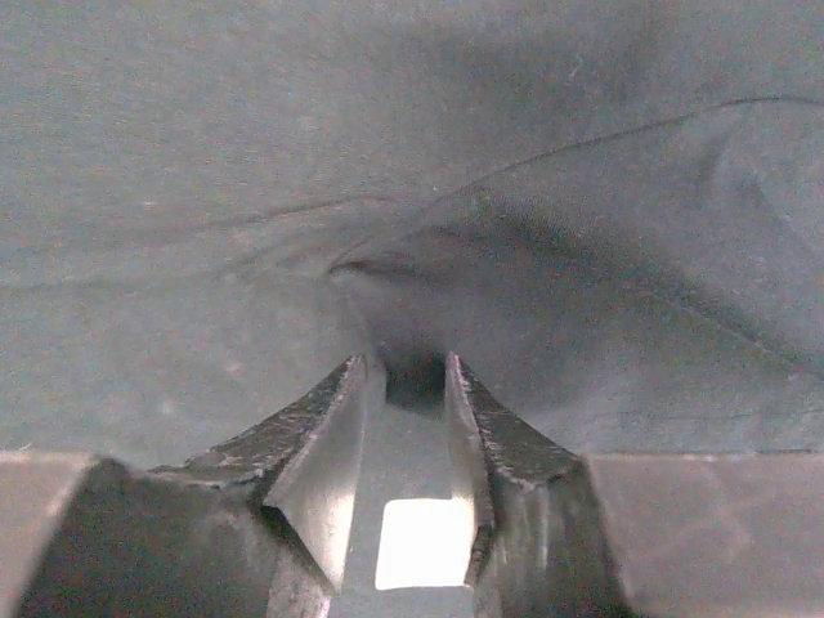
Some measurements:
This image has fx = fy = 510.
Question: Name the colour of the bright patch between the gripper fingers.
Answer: White

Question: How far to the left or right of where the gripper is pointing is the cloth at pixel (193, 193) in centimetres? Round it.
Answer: Probably 6 centimetres left.

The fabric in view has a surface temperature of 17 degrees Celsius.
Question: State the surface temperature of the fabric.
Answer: The fabric's surface temperature is 17 degrees Celsius.

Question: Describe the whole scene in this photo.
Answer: A dark grey, wrinkled fabric fills most of the view, with folds and seams running across it. Two gripper fingers reach in from the bottom edge, and a small, bright white rectangular patch is visible between them.

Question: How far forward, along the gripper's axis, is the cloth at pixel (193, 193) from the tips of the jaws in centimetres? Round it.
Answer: 3 centimetres forward.

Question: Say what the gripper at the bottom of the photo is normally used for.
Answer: It is used for grasping and holding objects.

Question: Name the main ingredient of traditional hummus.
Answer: Chickpeas

